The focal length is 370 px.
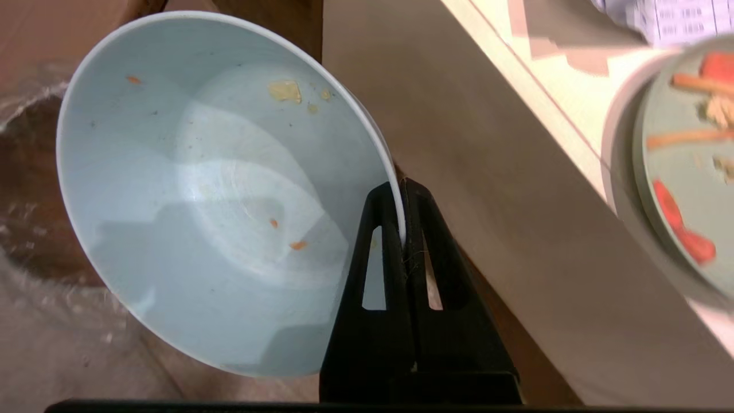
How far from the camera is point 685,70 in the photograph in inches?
10.59

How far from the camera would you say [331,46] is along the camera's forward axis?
0.478 m

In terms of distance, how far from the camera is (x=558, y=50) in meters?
0.275

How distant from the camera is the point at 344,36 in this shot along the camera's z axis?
42.9cm

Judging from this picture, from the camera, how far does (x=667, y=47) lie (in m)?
0.278

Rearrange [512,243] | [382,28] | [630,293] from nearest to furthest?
[630,293] → [382,28] → [512,243]

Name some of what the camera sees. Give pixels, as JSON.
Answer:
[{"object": "dish", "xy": [217, 189]}]

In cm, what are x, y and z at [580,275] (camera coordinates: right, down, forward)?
(19.7, 6.0, 33.8)

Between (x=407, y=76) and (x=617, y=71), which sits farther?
(x=407, y=76)

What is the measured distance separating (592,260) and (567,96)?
14.0cm

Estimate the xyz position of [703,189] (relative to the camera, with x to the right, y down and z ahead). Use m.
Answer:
(0.239, -0.015, 0.260)

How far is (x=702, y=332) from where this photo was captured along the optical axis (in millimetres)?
259

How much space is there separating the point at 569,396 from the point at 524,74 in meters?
0.605

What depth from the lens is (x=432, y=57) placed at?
1.047 feet

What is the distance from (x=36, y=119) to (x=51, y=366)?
0.423 m

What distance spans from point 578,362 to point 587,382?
40mm

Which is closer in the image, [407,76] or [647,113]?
[647,113]

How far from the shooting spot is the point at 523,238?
381 mm
